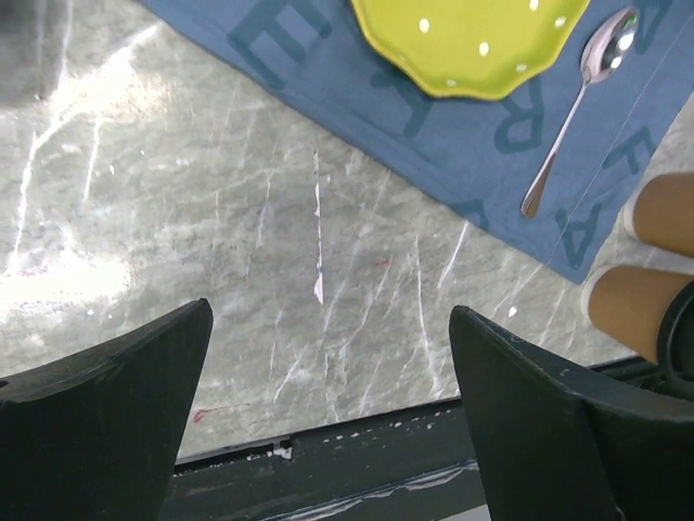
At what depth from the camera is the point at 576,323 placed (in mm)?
402

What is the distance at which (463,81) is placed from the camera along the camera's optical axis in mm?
291

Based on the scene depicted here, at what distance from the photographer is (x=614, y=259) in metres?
0.399

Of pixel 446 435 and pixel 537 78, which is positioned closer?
pixel 537 78

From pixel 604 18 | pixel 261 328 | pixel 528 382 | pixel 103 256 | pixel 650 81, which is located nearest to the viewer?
pixel 528 382

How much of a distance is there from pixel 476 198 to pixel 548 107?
0.091 meters

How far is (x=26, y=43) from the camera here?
223 mm

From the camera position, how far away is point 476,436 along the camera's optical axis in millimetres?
121

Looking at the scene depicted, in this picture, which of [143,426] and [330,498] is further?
[330,498]

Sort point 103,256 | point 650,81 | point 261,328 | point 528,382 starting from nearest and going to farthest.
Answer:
point 528,382 → point 103,256 → point 261,328 → point 650,81

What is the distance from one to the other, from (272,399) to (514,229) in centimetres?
23.5

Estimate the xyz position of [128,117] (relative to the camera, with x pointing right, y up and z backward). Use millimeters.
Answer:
(-127, 85, -246)

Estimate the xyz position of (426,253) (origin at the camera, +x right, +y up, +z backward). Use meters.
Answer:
(0.063, 0.008, -0.331)

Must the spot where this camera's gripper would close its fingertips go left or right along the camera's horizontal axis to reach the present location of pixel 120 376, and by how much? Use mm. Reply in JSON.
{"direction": "left", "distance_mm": 43}

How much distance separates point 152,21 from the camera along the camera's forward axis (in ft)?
0.780

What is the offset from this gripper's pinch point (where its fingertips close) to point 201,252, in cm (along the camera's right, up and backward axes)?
(-8.9, 2.5, -12.8)

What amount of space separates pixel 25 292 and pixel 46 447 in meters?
0.229

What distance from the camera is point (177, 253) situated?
273 millimetres

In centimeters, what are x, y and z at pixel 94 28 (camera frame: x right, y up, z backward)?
(-13.8, 12.9, -23.0)

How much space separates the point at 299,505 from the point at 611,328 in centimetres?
30.6

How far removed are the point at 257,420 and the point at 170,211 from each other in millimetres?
166

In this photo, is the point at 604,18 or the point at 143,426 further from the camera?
the point at 604,18

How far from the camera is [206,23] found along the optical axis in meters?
0.243

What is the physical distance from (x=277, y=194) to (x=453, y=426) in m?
0.258

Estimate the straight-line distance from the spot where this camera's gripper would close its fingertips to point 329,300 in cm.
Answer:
16.5

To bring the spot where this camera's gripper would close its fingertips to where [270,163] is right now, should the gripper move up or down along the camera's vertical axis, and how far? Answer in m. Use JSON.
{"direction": "up", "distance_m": 0.083}

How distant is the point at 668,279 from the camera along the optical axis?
33.1 cm
